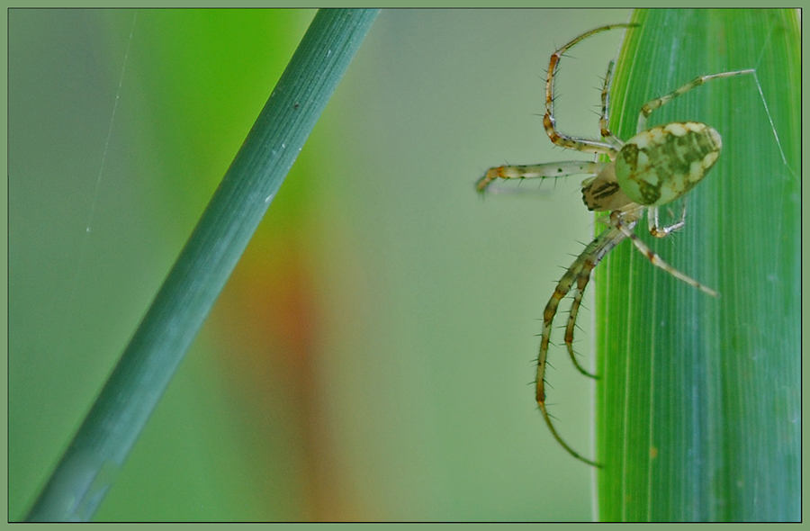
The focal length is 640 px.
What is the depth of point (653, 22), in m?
0.035
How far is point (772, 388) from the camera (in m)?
0.033
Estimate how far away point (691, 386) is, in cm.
3.3
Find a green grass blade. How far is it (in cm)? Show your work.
Location: (733, 244)
Edges: (693, 517), (725, 10)
Size in pixels = sqrt((725 - 693)**2 + (517 - 10)**2) = 508 px
Physical size ~ 2.7 cm
Distance from the camera = focal length * physical size / size in pixels = 640 * 2.7 / 508 = 3.4 cm
